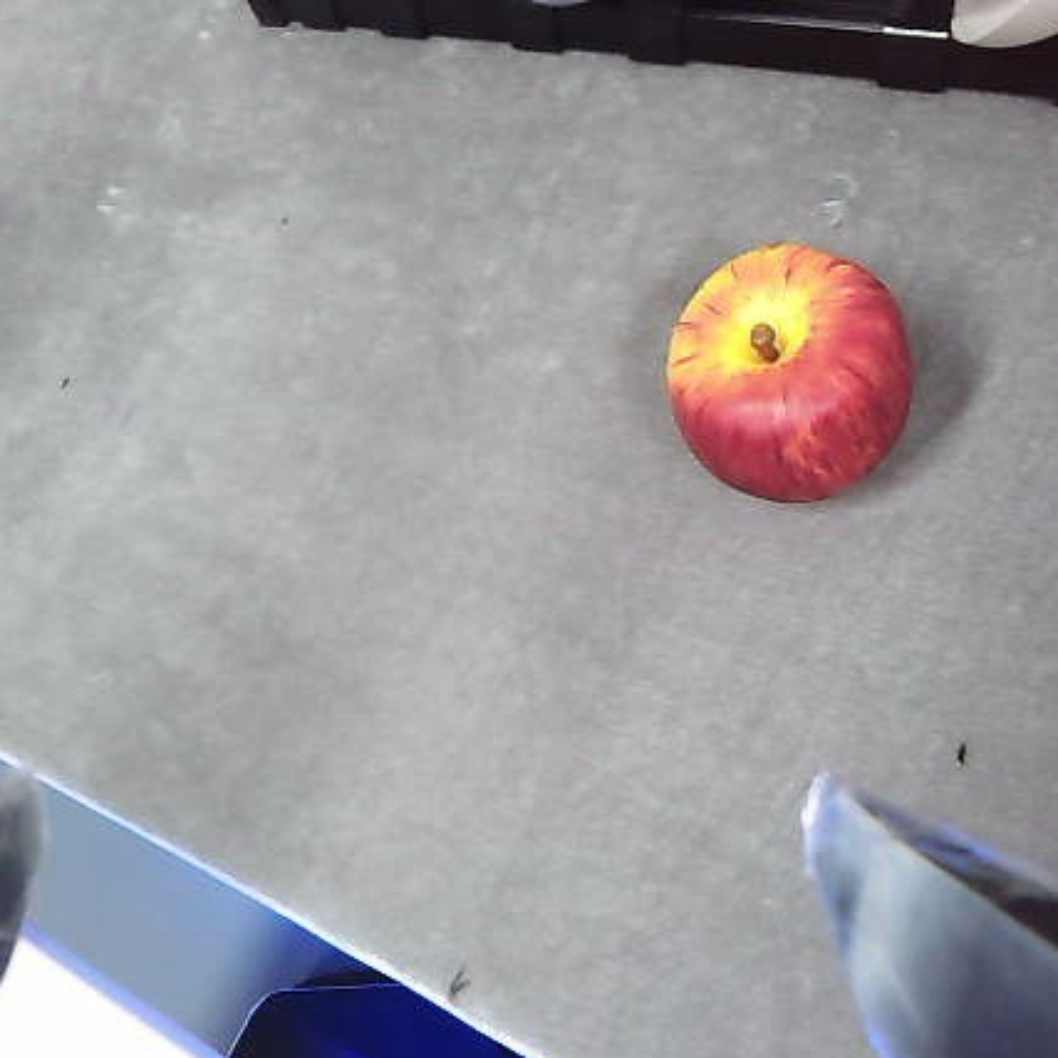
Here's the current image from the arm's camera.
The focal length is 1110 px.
[request] Do you know how wide the apple is?
[reply] ~2.6 in
[request] Camera distance of the apple?
[reply] ~12.4 in
